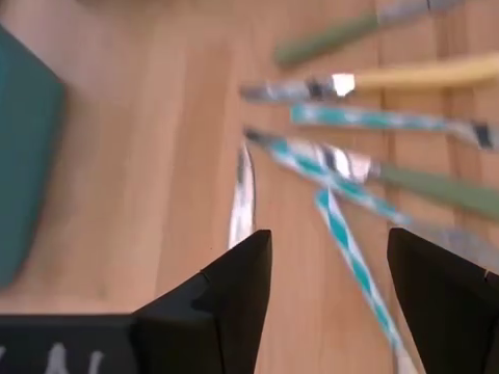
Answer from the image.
How far ahead along the tool axis is the green-handled knife seen at column 488, row 202 from the TCP? [meters] Leave out the unit.
0.127

How far are the tips of the gripper jaws from the yellow handle seen at column 460, row 72? [meters] Leave out the unit.
0.234

depth from camera for the silver blade seen at column 243, row 211
[meters] Leave out the unit.
0.285

In this picture, the green-handled knife seen at column 488, row 202 is left of the gripper or right?
right

is the silver blade seen at column 243, row 211 on the gripper's right side
no

